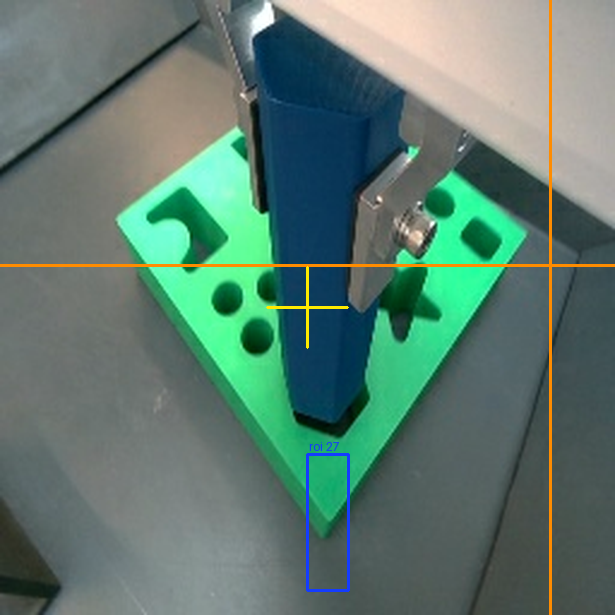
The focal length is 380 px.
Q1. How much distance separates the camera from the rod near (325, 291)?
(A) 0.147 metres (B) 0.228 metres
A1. (A) 0.147 metres

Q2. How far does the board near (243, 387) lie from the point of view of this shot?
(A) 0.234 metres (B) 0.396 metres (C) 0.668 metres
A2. (A) 0.234 metres

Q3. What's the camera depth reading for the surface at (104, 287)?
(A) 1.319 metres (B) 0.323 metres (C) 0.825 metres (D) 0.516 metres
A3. (B) 0.323 metres

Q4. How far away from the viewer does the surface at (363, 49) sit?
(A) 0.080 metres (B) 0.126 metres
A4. (A) 0.080 metres

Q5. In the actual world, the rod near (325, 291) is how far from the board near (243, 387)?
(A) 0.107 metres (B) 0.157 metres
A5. (A) 0.107 metres

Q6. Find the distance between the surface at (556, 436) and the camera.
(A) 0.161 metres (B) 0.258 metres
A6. (B) 0.258 metres

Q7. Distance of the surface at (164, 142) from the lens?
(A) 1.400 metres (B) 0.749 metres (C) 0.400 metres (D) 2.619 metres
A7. (C) 0.400 metres

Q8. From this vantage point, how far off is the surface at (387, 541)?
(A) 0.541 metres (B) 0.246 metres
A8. (B) 0.246 metres

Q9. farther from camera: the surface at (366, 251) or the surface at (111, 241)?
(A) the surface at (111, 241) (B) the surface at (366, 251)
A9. (A) the surface at (111, 241)

